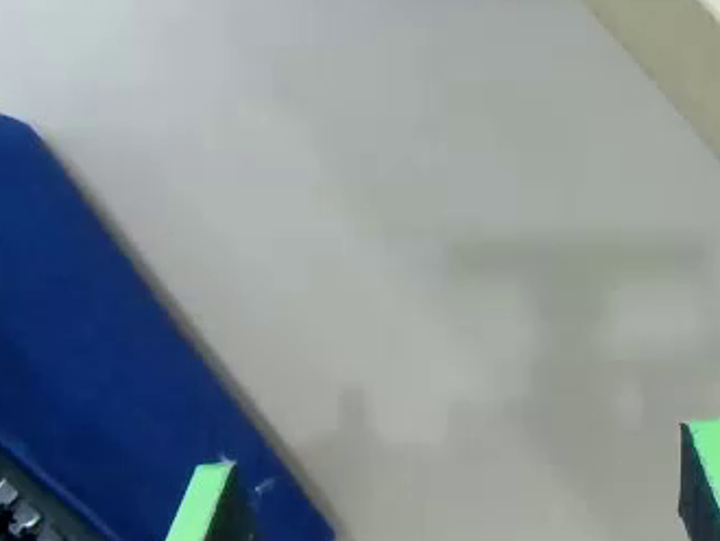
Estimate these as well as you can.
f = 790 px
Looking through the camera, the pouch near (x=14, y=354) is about 22.1 cm away.
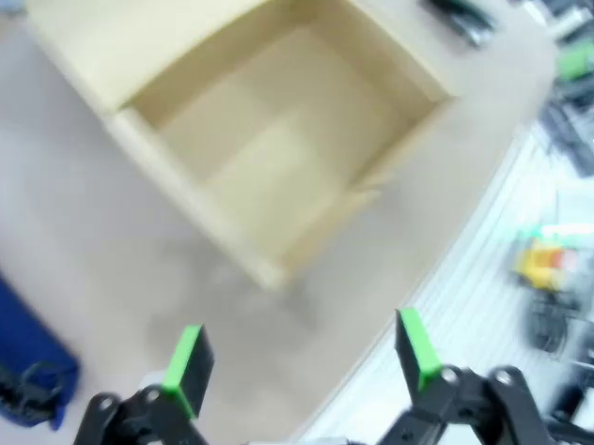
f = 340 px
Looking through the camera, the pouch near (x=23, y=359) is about 21.3 cm away.
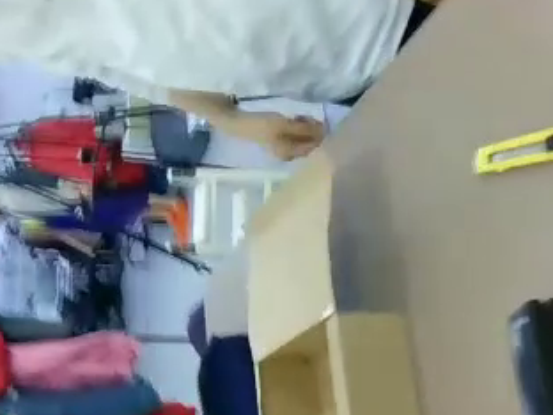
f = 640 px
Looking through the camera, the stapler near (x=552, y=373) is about 43.3 cm away.
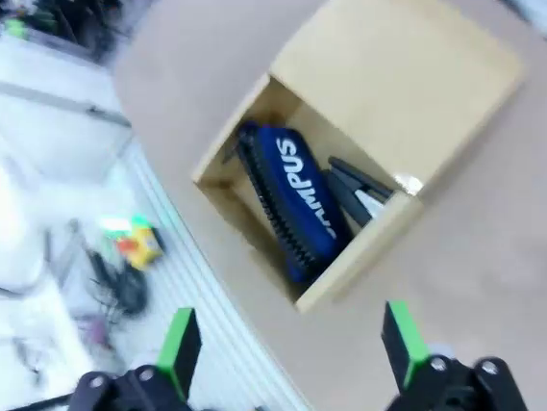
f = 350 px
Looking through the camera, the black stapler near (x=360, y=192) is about 42.6 cm away.
